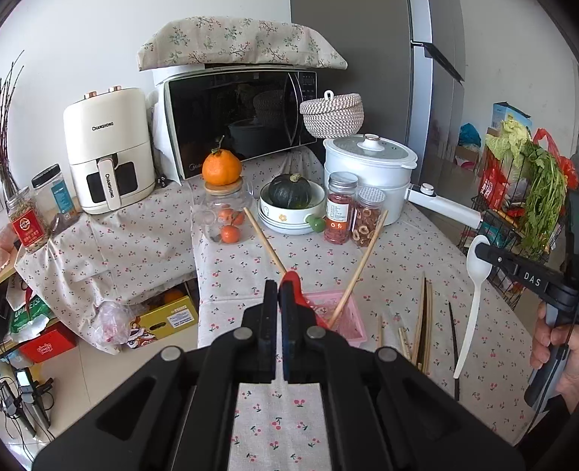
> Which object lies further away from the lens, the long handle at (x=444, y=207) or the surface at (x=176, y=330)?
Looks like the surface at (x=176, y=330).
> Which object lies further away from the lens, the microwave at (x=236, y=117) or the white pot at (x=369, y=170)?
Looks like the microwave.
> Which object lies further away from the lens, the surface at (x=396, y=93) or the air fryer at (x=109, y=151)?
Looks like the surface at (x=396, y=93).
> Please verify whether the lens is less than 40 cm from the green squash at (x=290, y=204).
no
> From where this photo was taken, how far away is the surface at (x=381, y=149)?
Close to 48.7 cm.
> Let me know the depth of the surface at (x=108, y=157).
Depth: 34.7 cm.
